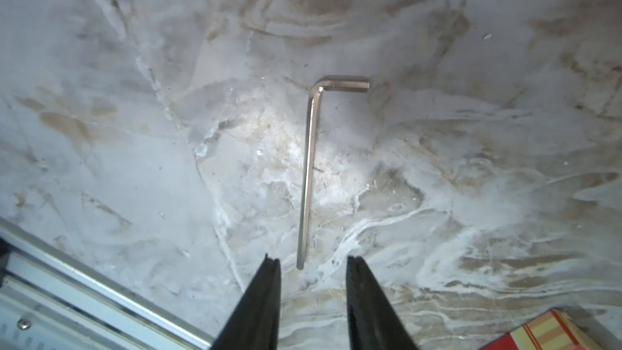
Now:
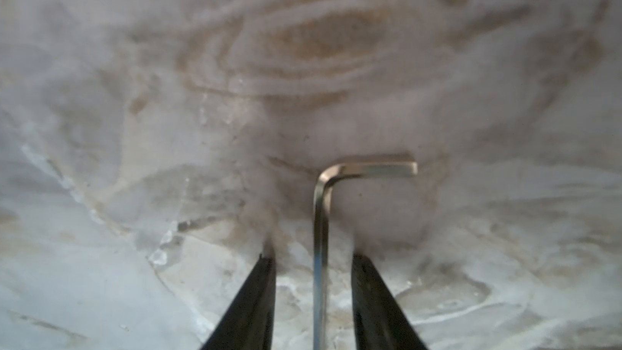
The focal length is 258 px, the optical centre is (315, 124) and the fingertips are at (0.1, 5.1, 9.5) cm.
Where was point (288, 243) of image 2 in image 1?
[288, 144]
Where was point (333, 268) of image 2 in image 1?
[317, 168]
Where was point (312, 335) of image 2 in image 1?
[298, 231]
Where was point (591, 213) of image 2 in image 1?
[481, 133]
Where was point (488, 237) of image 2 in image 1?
[418, 148]
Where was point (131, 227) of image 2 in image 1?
[188, 123]
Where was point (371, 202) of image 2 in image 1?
[343, 115]
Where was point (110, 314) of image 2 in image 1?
[155, 200]
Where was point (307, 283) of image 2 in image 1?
[299, 179]
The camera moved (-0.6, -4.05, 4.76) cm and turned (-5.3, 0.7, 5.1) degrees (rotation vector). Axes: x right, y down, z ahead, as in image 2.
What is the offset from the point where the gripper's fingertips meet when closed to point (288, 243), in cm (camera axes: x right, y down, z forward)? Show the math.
Match in image 1: (288, 144)
Lens distortion: small
Without the rotation = (288, 144) rotated by (5.3, -0.7, -5.1) degrees = (286, 123)
Shift in y = 123 - 243 = -120 px
Pixels from centre = 123 - 124 = -1 px
Depth = (focal length · move down - pixels from centre · move ahead) / shift = (258 · (-4.05) - (-1) · 4.76) / (-120) = (-1044.9 - (-4.76)) / (-120) = -1040.14 / (-120) = 8.7 cm
Right of the camera ≈ -0.9 cm
Down from the camera ≈ 3.7 cm
From the fingertips = (right, down, depth) - fingertips = (-0.9, 3.7, 8.7) - (0.1, 5.1, 9.5) = (-1.0, -1.4, -0.8) cm
Between the fingers? maybe
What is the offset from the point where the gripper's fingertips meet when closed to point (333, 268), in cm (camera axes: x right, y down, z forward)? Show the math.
Match in image 1: (317, 168)
Lens distortion: small
Without the rotation = (317, 168) rotated by (5.3, -0.7, -5.1) degrees = (317, 144)
Shift in y = 144 - 268 = -124 px
Pixels from centre = 144 - 124 = 20 px
Depth = (focal length · move down - pixels from centre · move ahead) / shift = (258 · (-4.05) - 20 · 4.76) / (-124) = (-1044.9 - 95.2) / (-124) = -1140.1 / (-124) = 9.2 cm
Right of the camera ≈ 0.7 cm
Down from the camera ≈ 4.8 cm
From the fingertips = (right, down, depth) - fingertips = (0.7, 4.8, 9.2) - (0.1, 5.1, 9.5) = (0.6, -0.3, -0.3) cm
Between the fingers? yes
